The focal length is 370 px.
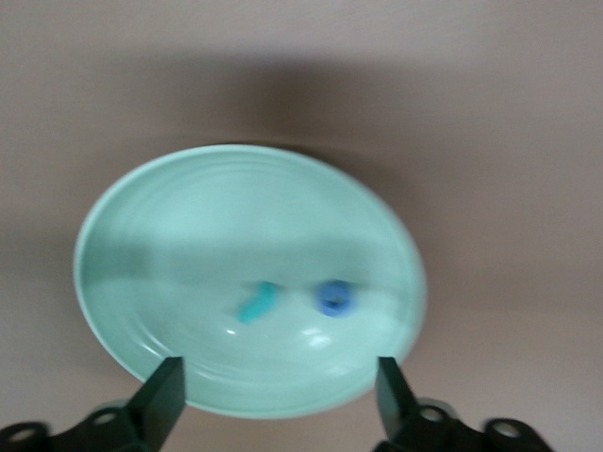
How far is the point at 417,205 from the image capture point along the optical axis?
0.212 metres

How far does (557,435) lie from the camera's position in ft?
1.029

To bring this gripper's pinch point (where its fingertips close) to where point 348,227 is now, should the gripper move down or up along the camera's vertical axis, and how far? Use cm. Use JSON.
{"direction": "up", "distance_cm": 6.4}

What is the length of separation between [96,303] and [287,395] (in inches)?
5.63

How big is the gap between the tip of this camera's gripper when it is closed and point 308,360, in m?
0.100

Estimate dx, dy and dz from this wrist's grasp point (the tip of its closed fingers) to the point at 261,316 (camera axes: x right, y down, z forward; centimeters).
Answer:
(-1.9, -0.4, 8.1)

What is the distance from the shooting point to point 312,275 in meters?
0.230

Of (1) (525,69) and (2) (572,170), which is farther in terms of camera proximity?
(2) (572,170)

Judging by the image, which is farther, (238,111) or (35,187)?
(35,187)

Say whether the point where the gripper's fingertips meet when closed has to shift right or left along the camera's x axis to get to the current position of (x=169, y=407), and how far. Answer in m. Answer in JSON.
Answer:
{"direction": "left", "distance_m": 0.040}

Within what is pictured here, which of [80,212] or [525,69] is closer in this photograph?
[525,69]

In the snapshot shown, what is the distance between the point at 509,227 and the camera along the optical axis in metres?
0.218

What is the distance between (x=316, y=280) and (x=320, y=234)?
0.033m

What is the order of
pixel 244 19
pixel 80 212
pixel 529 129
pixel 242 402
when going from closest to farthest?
pixel 244 19, pixel 529 129, pixel 80 212, pixel 242 402

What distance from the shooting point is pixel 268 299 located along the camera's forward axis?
0.235m

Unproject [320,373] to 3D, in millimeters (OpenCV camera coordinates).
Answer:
(12, 102, 258)

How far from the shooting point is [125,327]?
23.9cm

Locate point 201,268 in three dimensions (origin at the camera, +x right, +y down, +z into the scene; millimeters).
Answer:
(-65, 24, 228)

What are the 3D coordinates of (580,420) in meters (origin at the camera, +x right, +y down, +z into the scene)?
(0.231, 0.159, 0.303)

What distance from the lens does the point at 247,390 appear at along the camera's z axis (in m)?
0.265

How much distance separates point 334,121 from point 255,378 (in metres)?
0.188

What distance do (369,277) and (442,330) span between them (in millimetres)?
77

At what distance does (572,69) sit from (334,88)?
0.116 meters

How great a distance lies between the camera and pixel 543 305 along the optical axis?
24.6cm

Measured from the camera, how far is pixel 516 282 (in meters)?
0.237

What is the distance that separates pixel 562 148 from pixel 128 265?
0.257 m

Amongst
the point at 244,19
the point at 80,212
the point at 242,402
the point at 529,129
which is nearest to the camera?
the point at 244,19
